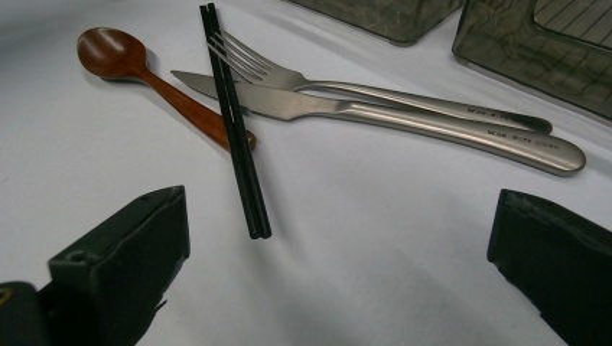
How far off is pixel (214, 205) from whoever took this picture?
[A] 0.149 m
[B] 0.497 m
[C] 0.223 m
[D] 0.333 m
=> A
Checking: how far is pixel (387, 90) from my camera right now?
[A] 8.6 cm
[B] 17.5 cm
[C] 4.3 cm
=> B
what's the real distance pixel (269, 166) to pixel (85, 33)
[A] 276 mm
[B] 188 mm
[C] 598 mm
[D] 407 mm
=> B
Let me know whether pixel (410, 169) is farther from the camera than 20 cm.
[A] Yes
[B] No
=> B
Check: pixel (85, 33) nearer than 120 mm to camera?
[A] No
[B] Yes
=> A
